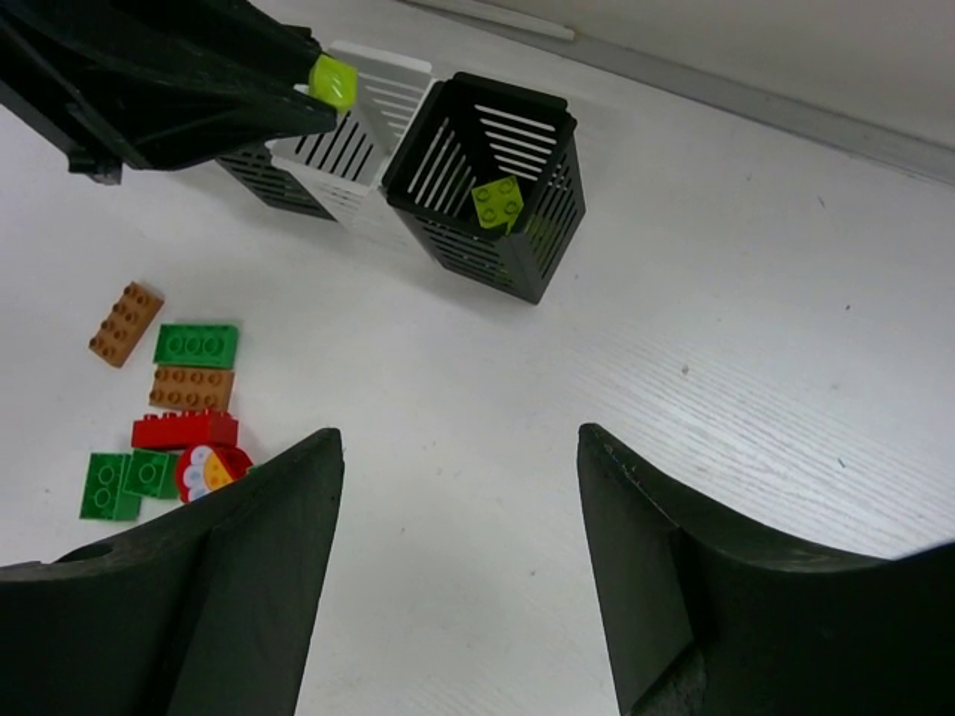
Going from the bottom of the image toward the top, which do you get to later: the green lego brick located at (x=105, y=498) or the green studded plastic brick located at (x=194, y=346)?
The green studded plastic brick
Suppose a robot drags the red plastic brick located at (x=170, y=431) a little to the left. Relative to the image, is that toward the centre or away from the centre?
Away from the centre
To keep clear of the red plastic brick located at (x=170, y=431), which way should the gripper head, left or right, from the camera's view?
Right
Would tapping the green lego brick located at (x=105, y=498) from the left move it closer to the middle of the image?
Yes
